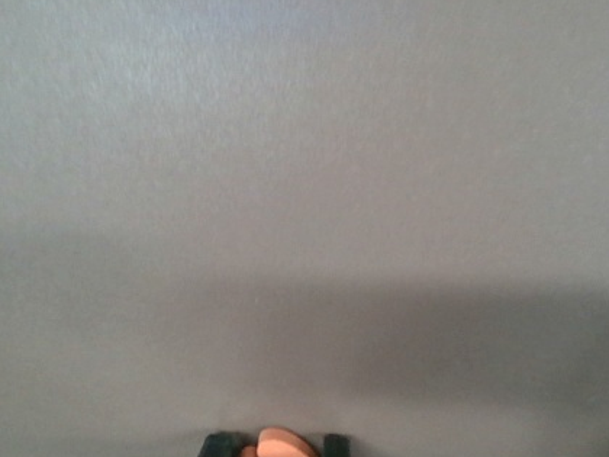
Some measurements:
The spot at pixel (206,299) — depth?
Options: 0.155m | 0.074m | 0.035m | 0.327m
0.155m
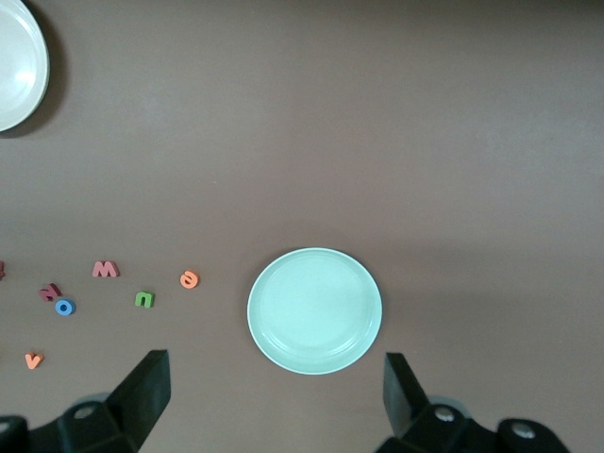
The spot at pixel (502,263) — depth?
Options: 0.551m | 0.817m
0.551m
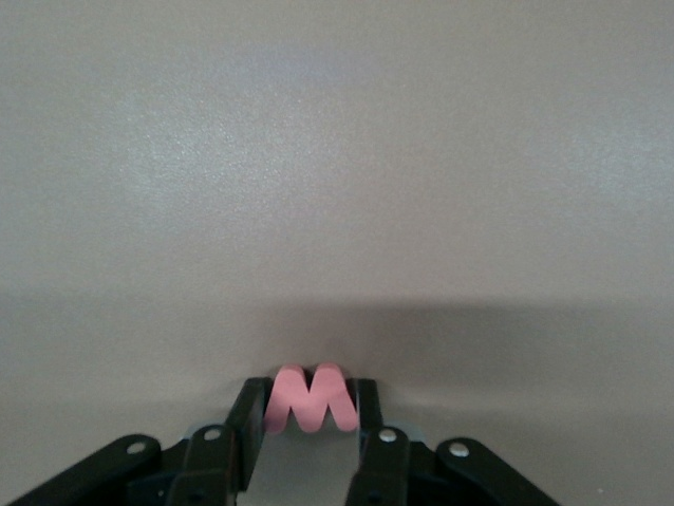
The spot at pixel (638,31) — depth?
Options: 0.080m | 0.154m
0.154m
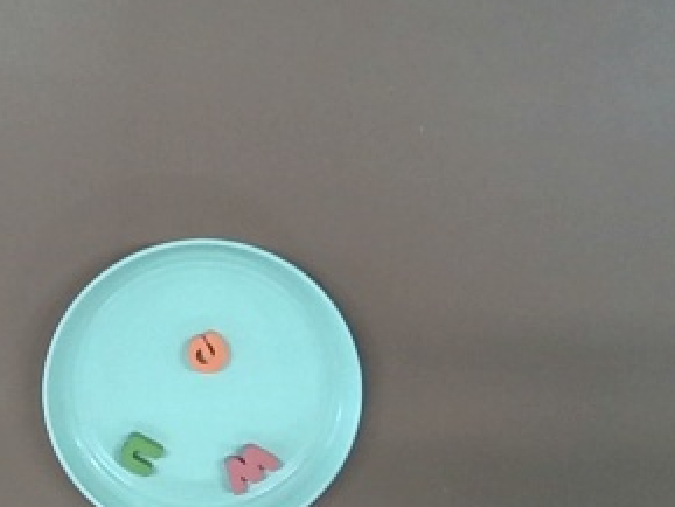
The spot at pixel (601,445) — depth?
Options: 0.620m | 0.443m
0.620m
